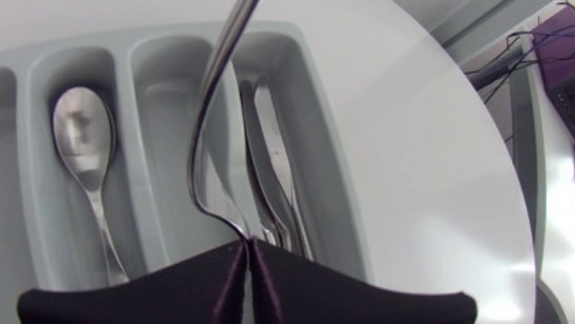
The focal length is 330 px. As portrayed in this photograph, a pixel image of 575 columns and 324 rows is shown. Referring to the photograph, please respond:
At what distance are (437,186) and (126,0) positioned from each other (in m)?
0.370

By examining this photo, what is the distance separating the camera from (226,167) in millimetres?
211

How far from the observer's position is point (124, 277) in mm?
179

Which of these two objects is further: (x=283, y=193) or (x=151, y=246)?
(x=283, y=193)

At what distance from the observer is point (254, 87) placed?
264 mm

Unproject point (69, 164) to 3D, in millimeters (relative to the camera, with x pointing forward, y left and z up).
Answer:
(178, 142, -2)

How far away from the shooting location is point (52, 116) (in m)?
0.174

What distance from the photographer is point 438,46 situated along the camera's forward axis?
1.412 ft

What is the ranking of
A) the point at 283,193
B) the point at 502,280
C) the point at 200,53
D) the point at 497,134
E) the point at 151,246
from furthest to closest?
the point at 497,134 → the point at 502,280 → the point at 283,193 → the point at 200,53 → the point at 151,246

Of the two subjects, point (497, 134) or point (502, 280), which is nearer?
point (502, 280)

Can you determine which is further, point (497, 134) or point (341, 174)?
point (497, 134)

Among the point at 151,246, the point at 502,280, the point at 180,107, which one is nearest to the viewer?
the point at 151,246

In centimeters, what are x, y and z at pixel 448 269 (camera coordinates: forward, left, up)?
(31.4, -18.0, -11.6)

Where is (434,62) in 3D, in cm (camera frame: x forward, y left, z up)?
(40.9, -21.0, 13.8)

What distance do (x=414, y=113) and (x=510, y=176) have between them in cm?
23.4

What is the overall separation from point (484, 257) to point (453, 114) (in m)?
0.190

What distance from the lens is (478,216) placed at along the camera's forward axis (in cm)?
36.1

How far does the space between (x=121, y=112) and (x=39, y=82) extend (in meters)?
0.061

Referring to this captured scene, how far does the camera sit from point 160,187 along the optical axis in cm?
21.0

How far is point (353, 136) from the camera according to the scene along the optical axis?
0.995 ft

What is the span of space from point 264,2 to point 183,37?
6.00 inches

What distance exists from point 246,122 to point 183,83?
0.058 meters

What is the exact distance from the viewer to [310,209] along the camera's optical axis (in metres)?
0.250
